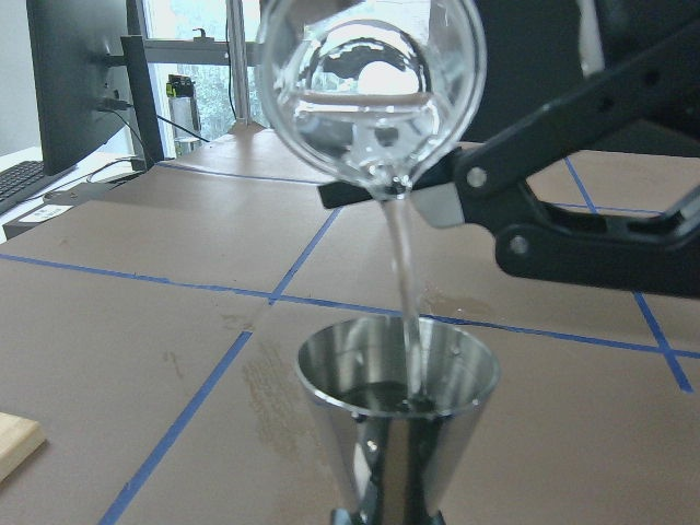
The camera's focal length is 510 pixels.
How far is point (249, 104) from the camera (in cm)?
128.3
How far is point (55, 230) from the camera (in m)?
0.721
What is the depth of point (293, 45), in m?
0.123
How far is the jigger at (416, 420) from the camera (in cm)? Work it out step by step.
True size ≈ 5.2 cm
Opposite edges: (315, 420), (477, 420)
Size in the image = 477 - 315 = 162 px
Distance from the camera = focal length * true size / size in the image = 510 * 5.2 / 162 = 16.4 cm
